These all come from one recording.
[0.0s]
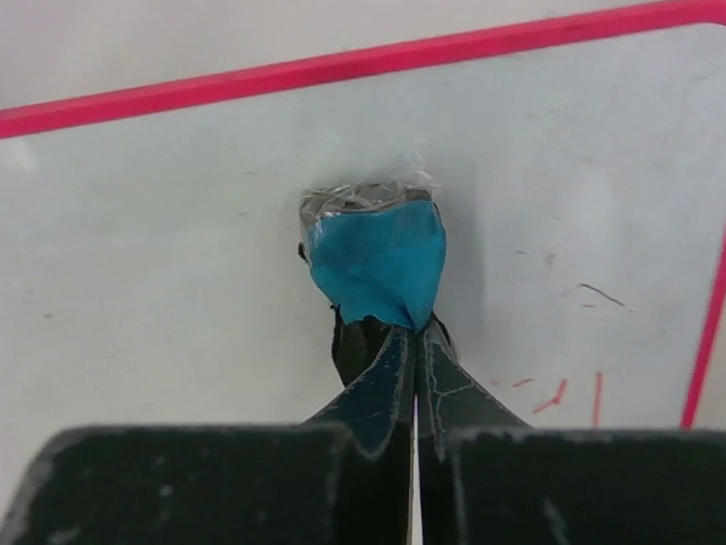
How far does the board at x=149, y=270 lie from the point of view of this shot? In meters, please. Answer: 0.157 metres.
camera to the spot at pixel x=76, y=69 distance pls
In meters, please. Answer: 0.453 metres.
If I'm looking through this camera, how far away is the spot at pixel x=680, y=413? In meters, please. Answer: 0.202 metres.
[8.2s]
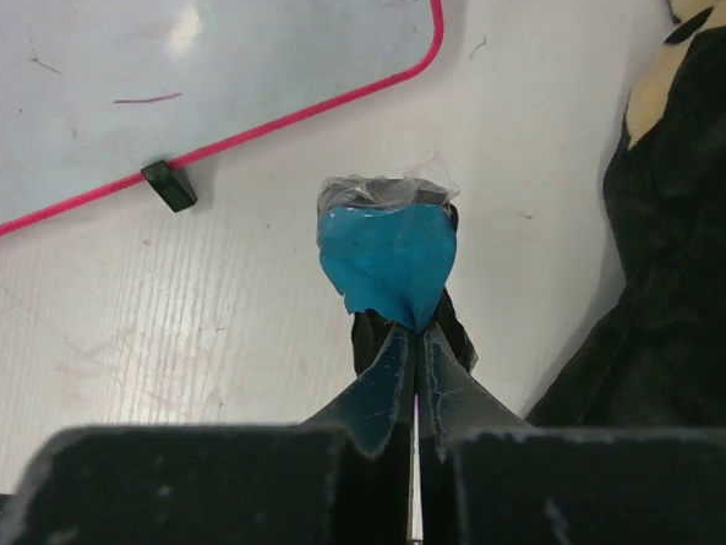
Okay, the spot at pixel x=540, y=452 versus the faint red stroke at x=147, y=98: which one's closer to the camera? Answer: The spot at pixel x=540, y=452.
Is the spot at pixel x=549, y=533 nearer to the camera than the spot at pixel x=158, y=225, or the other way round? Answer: The spot at pixel x=549, y=533.
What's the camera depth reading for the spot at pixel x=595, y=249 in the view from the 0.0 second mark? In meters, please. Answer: 0.156 metres.
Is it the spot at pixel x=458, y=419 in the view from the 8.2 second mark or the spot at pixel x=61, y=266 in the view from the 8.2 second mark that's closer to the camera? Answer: The spot at pixel x=458, y=419 in the view from the 8.2 second mark.
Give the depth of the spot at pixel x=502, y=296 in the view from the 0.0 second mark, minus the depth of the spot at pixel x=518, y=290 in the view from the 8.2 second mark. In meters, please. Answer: -0.155 metres.
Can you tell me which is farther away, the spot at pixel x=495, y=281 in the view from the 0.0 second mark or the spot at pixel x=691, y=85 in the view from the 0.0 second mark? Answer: The spot at pixel x=495, y=281 in the view from the 0.0 second mark.
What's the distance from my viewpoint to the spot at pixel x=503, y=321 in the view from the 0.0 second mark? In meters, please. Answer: 0.172 metres.
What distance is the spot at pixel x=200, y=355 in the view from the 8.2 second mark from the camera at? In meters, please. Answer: 0.319 metres.
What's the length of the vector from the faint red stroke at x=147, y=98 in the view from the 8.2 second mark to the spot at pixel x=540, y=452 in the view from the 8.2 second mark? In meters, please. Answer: 0.278 metres.
